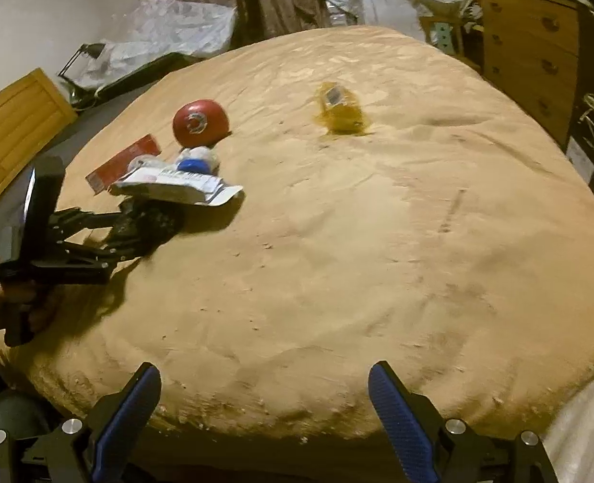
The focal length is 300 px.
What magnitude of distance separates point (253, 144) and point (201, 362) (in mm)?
272

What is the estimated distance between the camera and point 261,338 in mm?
190

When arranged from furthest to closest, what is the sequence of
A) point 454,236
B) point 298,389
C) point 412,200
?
1. point 412,200
2. point 454,236
3. point 298,389

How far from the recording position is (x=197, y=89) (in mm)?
739

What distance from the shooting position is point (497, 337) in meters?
0.148

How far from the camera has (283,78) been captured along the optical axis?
0.574 m

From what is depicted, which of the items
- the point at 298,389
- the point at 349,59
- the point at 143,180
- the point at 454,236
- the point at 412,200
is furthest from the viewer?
the point at 349,59

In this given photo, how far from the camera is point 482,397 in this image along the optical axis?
13.1 centimetres

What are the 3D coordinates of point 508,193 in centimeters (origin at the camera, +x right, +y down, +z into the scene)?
(19.2, -5.0, 21.3)

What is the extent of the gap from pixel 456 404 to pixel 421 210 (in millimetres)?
146

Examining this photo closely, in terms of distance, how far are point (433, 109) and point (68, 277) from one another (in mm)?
464

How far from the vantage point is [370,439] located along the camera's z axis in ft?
0.483

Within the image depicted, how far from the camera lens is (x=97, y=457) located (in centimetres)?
5.0

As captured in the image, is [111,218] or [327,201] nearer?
[327,201]

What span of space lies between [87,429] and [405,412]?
0.102 metres

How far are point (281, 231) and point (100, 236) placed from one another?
24.6 cm

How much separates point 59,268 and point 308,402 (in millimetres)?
230

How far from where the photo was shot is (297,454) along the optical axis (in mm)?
170

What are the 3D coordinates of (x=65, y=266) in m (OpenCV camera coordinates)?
(-0.201, 0.015, 0.198)

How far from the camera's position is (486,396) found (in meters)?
0.131

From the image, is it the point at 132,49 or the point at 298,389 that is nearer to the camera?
the point at 298,389

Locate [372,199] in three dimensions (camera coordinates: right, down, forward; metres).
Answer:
(0.064, -0.037, 0.245)
